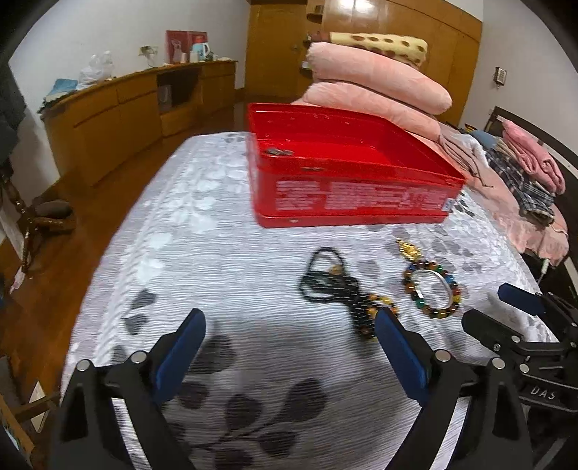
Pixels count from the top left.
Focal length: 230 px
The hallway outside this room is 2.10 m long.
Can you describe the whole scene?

A table with a grey and white patterned cover holds a red open-topped container and a few small beaded or cord-like items. Behind it are pink bedding and wooden furniture against pale walls. Black gripper parts reach in from the bottom and right edges.

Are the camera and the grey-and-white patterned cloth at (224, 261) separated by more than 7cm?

Yes

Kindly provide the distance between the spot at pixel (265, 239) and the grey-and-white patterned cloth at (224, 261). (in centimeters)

Approximately 4.0cm

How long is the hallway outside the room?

2.10 m long

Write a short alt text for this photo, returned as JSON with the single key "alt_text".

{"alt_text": "Black gripper fingers in front of a table holding jewellery-like items and a red container, in a furnished room."}

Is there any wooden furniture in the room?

Yes, there is wooden furniture in the room.

